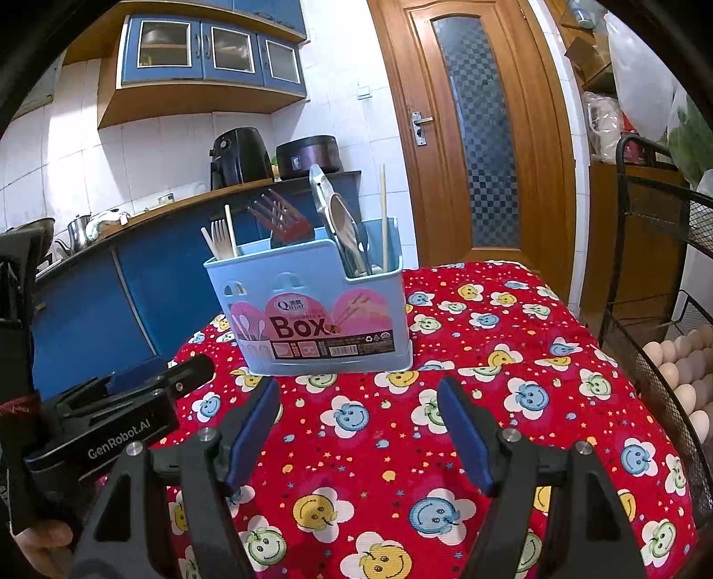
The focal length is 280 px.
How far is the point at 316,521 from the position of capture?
12.2 centimetres

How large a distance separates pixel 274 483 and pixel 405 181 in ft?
4.644

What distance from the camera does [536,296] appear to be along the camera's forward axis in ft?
1.048

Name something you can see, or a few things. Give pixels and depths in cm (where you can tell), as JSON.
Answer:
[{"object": "metal spoon", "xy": [348, 227], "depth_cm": 25.8}, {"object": "black wire rack", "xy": [660, 320]}]

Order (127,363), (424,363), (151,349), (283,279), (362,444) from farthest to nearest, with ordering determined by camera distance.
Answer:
(151,349)
(127,363)
(424,363)
(283,279)
(362,444)

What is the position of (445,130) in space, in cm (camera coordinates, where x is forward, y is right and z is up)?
(111.2, 42.2, 77.3)

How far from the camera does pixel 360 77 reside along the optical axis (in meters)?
1.154

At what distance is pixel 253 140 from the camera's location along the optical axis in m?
0.973

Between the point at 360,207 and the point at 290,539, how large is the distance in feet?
5.021

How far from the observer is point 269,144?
1490mm

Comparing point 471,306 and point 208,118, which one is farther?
point 208,118

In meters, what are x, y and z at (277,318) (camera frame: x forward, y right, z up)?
(0.245, -0.073, -0.026)

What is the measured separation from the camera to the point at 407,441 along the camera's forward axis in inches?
6.86

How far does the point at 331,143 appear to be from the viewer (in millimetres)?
1208

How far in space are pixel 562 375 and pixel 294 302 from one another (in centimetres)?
24.6

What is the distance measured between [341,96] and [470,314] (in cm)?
145.6

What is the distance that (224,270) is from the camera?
24.0cm

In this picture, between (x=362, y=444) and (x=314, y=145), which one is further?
(x=314, y=145)
